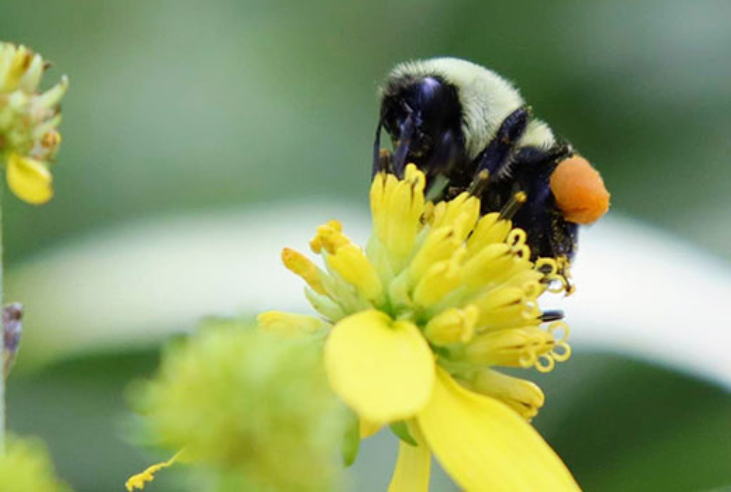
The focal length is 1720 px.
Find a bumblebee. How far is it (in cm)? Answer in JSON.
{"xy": [488, 151], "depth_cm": 8.5}
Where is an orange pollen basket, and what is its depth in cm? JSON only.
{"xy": [579, 190], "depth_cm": 8.3}
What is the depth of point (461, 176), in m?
0.09
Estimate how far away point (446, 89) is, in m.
0.09
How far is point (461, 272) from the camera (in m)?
0.07
